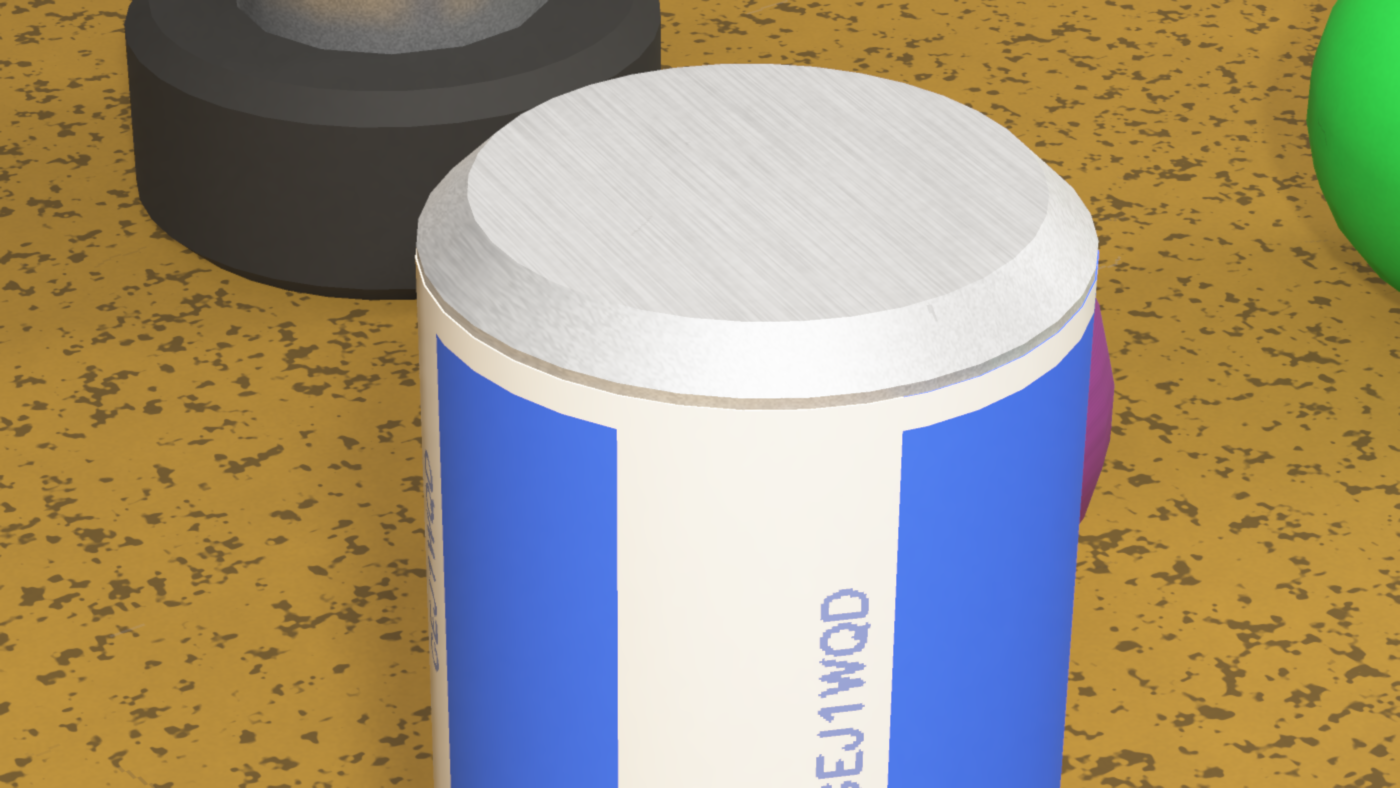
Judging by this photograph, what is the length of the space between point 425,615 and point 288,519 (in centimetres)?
3.1

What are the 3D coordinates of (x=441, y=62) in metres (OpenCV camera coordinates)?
(-0.039, -0.050, 0.533)

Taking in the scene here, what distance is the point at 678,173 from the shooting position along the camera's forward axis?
27.6cm

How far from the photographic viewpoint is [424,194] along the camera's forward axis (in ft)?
1.734

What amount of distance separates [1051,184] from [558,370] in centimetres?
4.4

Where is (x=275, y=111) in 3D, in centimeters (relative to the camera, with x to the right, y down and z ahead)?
(-6.3, -4.2, 52.5)

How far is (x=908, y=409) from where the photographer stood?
0.841ft

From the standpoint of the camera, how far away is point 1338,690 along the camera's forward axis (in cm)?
45.2

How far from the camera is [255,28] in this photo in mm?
543

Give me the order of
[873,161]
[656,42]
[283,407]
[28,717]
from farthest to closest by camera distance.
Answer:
[656,42]
[283,407]
[28,717]
[873,161]

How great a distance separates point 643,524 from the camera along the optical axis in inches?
10.24

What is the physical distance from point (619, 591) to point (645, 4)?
30.2 cm

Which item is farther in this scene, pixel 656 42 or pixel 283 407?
pixel 656 42

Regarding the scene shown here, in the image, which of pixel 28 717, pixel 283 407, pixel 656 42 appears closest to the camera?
pixel 28 717

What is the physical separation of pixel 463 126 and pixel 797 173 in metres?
0.253

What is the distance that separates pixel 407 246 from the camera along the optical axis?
1.746ft

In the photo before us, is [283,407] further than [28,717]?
Yes

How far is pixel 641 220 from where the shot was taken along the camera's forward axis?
0.882ft

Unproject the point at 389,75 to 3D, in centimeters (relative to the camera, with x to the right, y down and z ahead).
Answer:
(-4.6, -4.7, 52.9)

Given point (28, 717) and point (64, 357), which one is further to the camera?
point (64, 357)

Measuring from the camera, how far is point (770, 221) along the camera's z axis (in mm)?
269

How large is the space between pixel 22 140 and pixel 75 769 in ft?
0.595

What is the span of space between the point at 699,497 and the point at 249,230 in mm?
289
